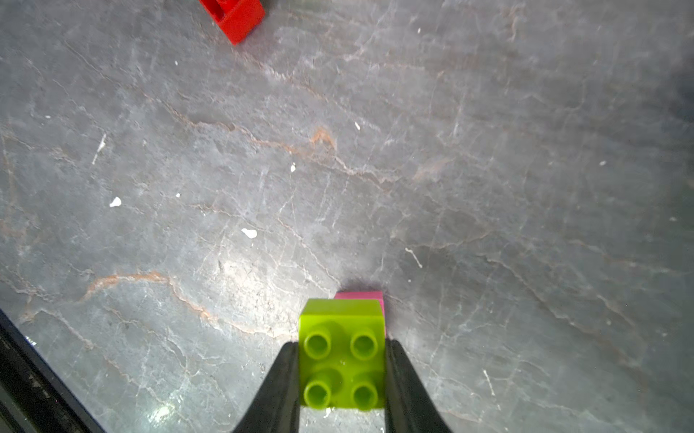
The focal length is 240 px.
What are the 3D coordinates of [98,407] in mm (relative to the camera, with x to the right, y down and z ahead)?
(-190, 141, 190)

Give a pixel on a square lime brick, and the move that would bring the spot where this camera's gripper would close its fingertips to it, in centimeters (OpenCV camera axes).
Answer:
[342, 356], offset (0.0, -0.6, -1.3)

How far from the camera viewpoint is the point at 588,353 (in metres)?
0.144

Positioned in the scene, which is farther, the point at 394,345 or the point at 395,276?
the point at 395,276

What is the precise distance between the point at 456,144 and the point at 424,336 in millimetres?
119

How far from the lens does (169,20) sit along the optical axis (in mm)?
192

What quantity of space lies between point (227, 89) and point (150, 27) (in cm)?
8.6

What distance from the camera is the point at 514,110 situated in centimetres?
15.4

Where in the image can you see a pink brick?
[360, 296]

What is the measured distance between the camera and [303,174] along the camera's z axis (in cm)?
17.2

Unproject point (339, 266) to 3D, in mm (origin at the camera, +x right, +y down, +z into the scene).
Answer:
(0, 33, 167)

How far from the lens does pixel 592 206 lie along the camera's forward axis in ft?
0.480

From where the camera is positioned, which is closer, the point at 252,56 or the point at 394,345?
the point at 394,345

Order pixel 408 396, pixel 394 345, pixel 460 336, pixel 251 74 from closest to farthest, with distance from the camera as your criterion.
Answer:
pixel 408 396 → pixel 394 345 → pixel 460 336 → pixel 251 74

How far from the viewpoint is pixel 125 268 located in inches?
7.51

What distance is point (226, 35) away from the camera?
0.605 ft

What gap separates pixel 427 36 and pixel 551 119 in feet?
0.305

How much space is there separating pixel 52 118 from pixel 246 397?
268mm

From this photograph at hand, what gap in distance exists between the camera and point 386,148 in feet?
0.540
